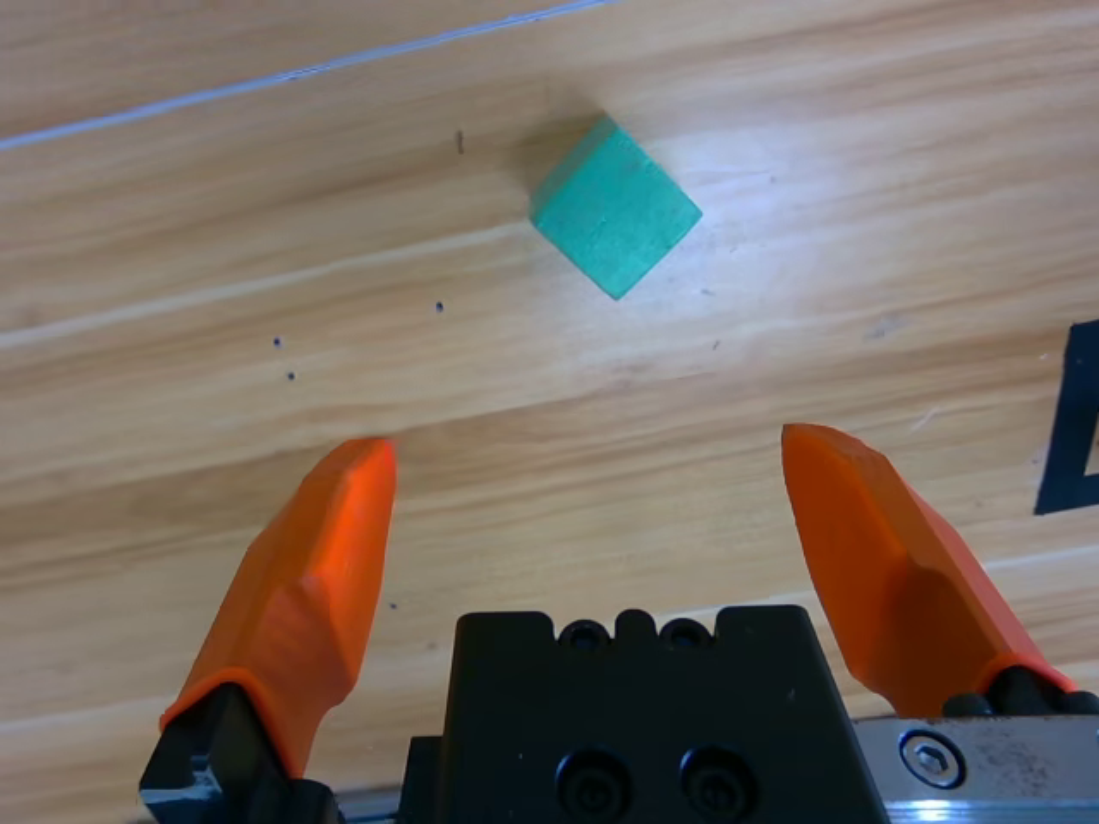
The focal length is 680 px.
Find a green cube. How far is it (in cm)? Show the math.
Location: (608, 206)
Edges: (566, 254), (656, 165)
Apparent size = √((656 − 566)² + (254 − 165)²) = 127 px
Actual size ≈ 3.9 cm
Depth = focal length × actual size / apparent size = 680 × 3.9 / 127 = 20.9 cm
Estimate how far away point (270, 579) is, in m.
0.094
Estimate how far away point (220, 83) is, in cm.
22.9
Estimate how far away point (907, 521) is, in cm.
10.3
